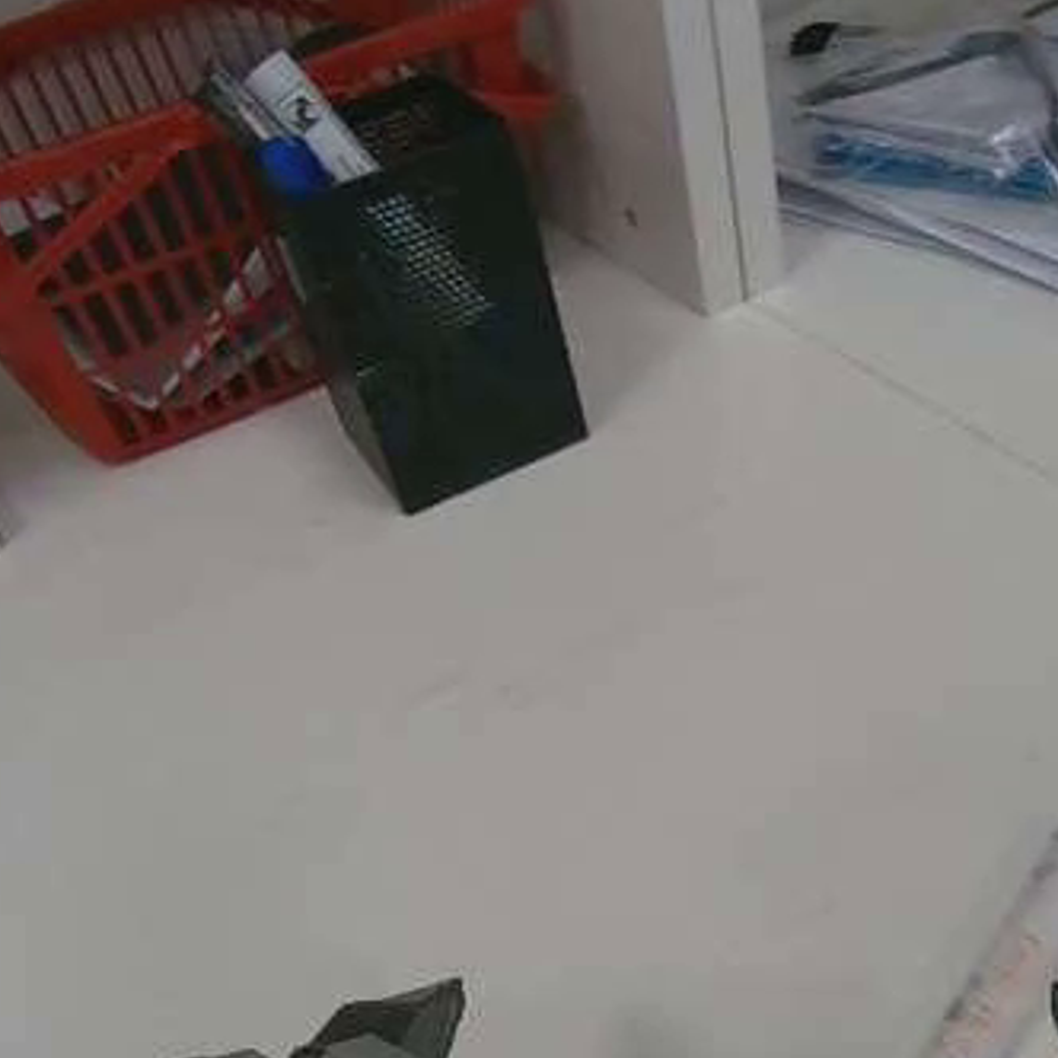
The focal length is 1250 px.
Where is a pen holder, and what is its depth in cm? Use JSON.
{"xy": [419, 272], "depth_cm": 37.8}
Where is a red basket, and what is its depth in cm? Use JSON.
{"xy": [30, 167], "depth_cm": 38.4}
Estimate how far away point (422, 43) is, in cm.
42.9
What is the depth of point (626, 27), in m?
0.439
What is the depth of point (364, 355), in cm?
38.4
